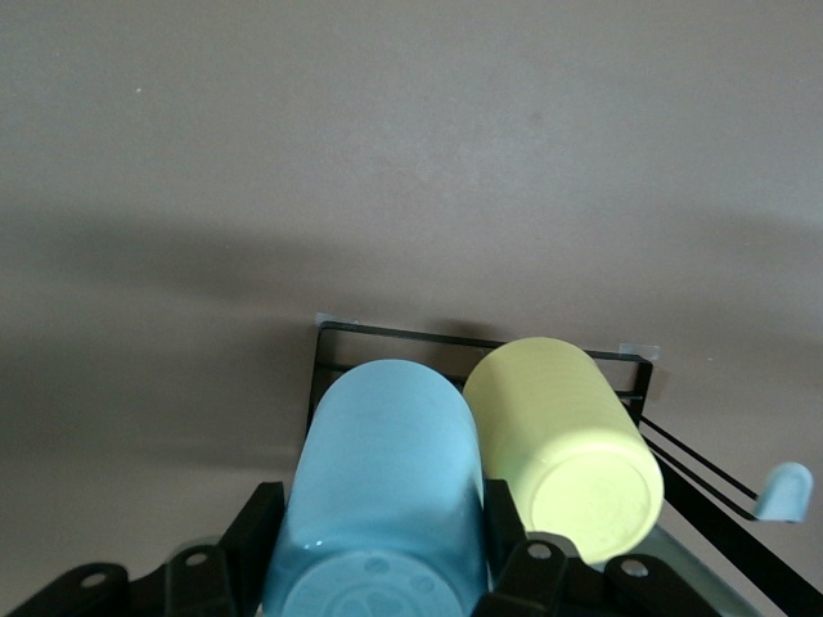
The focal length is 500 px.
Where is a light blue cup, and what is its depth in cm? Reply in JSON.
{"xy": [381, 539], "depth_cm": 12.0}
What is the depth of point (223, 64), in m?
0.28
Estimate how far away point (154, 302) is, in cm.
29.9
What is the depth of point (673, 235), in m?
0.34
